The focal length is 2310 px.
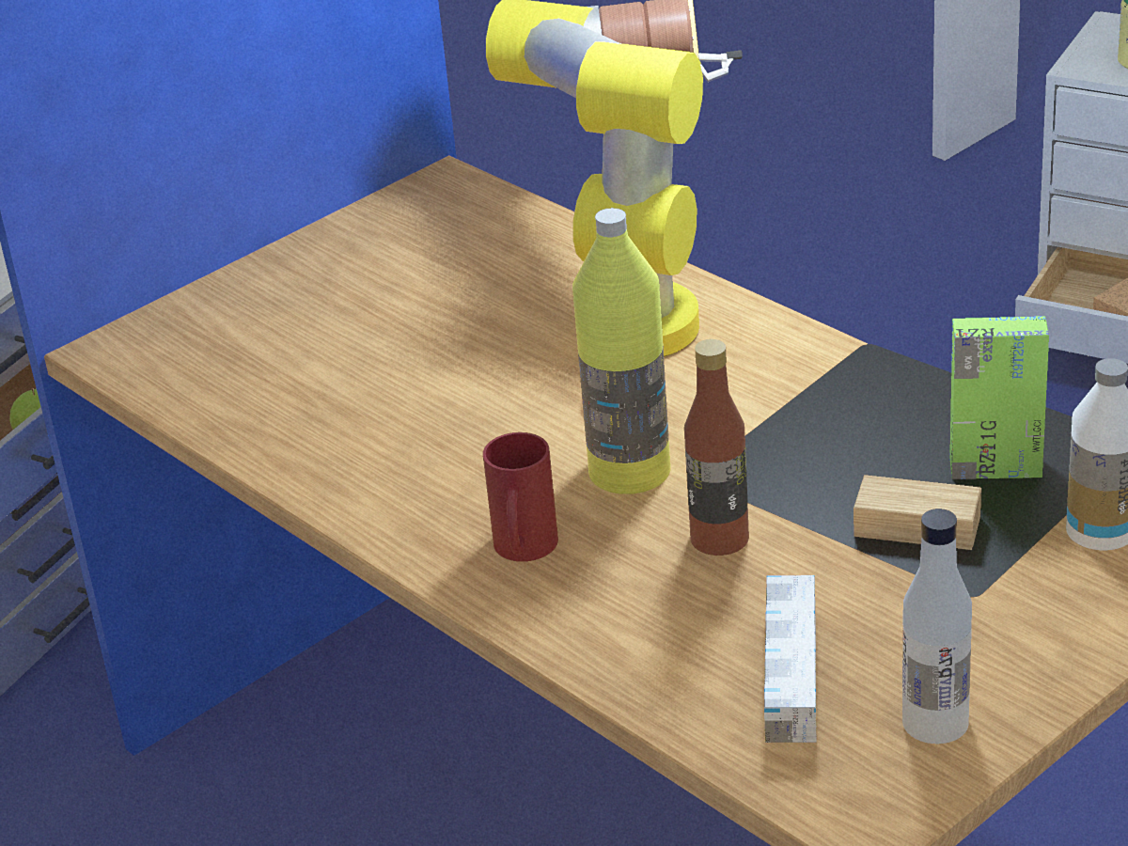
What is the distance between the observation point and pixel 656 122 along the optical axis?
2.51 meters

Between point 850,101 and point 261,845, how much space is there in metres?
2.19

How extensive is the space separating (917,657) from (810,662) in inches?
4.85

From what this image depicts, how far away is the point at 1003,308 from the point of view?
3.86 metres

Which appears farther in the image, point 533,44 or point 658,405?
point 533,44

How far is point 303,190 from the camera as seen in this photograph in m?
2.94

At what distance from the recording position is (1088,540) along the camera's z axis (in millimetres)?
2290

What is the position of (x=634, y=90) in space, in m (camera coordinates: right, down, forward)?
(0.076, -0.361, 2.506)

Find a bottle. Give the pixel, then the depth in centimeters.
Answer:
[621,362], 233.7 centimeters

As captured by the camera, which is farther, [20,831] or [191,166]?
[20,831]

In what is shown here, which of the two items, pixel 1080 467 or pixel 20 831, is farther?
pixel 20 831

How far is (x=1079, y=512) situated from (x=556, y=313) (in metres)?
0.73

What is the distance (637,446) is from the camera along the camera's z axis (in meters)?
2.40

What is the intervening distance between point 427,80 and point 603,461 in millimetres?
805

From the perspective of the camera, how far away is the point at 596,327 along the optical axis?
2321 millimetres

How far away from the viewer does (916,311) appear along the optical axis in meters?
3.88

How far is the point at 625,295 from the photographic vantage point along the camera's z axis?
229.9cm

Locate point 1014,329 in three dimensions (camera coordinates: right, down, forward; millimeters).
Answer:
(452, -94, 2312)
